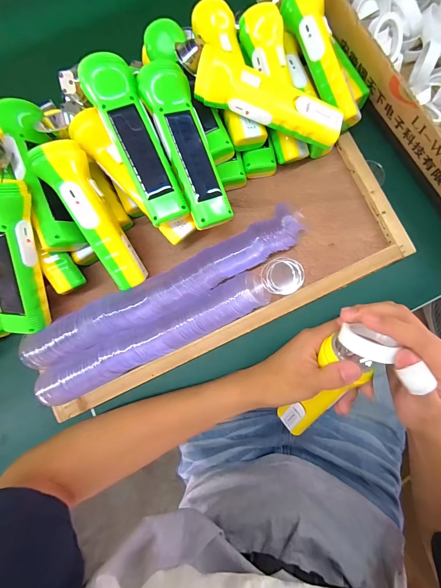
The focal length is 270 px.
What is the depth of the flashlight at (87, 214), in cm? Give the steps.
Edge pixels: (42, 144), (146, 278)
Actual size ≈ 18.9 cm
Size in pixels = √((146 - 42)² + (278 - 144)²) = 170 px
Distance = focal length × actual size / size in pixels = 270 × 18.9 / 170 = 30.0 cm
